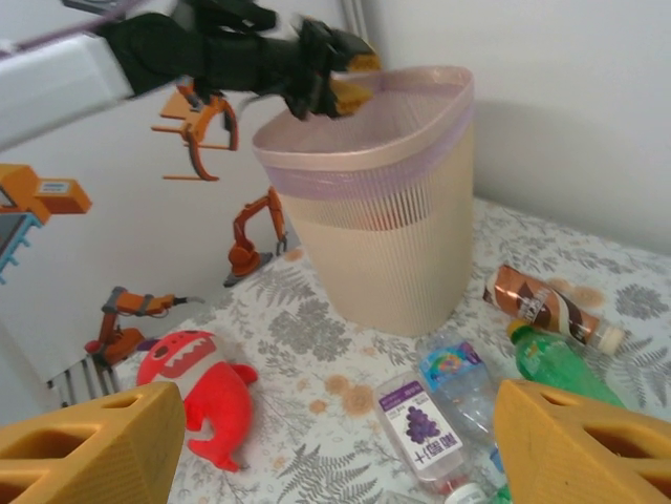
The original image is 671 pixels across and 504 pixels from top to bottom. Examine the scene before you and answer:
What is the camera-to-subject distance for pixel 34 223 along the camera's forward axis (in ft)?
2.061

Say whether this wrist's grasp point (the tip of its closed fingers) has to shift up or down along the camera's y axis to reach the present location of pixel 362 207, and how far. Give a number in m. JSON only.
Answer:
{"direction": "up", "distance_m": 0.081}

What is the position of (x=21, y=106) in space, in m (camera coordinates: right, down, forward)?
(-0.239, -0.109, 0.310)

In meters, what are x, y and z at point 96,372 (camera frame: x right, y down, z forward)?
(-0.414, 0.209, 0.708)

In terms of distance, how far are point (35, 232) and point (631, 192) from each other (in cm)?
91.7

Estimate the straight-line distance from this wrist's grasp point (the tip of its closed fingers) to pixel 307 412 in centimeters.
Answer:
47.9

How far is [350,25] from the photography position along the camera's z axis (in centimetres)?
81.6

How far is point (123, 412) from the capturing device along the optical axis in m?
0.075

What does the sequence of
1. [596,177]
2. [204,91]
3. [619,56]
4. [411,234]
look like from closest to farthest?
[204,91], [411,234], [619,56], [596,177]

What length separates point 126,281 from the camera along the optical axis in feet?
2.438

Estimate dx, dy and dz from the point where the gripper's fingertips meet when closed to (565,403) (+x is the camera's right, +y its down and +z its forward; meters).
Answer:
(0.044, -0.005, -0.015)

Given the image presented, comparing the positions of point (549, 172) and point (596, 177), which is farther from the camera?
point (549, 172)

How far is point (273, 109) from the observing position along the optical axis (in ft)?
2.615

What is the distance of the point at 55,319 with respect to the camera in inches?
27.28

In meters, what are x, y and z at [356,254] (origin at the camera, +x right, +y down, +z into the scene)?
(0.025, 0.004, 0.500)

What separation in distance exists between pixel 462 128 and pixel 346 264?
0.210 m

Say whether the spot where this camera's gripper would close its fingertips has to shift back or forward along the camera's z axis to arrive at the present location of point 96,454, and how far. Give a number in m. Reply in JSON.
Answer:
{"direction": "back", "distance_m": 0.031}

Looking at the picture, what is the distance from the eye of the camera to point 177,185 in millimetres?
739

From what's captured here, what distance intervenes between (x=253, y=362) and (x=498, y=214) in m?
0.504

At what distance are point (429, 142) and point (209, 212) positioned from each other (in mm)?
507

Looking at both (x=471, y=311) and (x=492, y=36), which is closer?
(x=471, y=311)

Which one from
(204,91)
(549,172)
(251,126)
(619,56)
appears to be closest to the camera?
(204,91)

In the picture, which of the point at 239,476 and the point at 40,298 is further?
the point at 40,298

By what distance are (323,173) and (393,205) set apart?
3.23 inches

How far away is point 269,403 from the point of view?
22.21 inches

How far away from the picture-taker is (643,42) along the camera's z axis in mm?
516

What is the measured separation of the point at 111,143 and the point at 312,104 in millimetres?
389
